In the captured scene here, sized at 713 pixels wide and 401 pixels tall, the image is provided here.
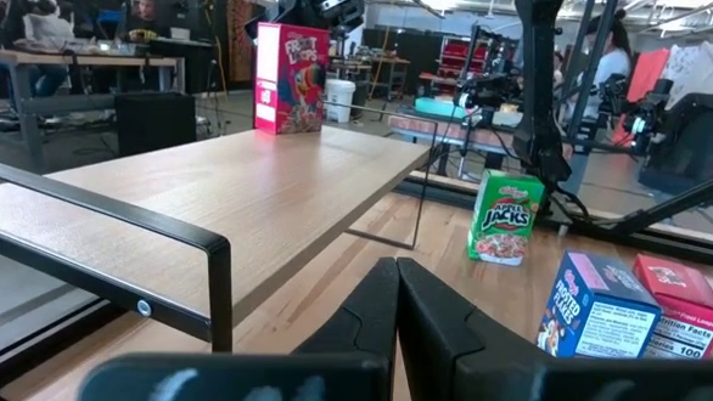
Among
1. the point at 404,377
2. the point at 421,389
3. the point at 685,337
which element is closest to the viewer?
the point at 421,389

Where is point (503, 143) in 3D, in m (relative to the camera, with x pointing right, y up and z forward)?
(0.610, 0.235, 1.630)

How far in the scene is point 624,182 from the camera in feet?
10.447

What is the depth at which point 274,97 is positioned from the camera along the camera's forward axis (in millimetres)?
446

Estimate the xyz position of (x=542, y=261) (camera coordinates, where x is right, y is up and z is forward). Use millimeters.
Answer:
(269, -89, 562)

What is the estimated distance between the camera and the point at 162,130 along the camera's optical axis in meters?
3.099

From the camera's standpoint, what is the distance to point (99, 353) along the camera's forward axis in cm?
31.9

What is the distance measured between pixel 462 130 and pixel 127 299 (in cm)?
171.7

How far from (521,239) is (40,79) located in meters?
3.492

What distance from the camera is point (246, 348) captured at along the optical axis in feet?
1.126

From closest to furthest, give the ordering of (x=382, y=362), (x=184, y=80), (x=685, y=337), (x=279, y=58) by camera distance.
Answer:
(x=382, y=362)
(x=685, y=337)
(x=279, y=58)
(x=184, y=80)

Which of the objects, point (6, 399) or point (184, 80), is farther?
point (184, 80)

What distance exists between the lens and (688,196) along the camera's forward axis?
604 millimetres

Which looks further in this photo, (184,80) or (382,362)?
(184,80)

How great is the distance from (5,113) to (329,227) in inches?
153.21

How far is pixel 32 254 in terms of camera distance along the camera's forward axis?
0.602ft

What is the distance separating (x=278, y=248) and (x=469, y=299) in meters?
0.310

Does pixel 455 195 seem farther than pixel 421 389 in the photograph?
Yes

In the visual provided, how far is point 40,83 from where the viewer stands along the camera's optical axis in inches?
111.45

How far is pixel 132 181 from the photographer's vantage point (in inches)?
10.88

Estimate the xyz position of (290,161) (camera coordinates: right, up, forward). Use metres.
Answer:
(-0.062, 0.037, 0.373)

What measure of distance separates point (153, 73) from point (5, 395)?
375.8 cm

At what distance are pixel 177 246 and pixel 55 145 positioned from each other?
12.400 feet
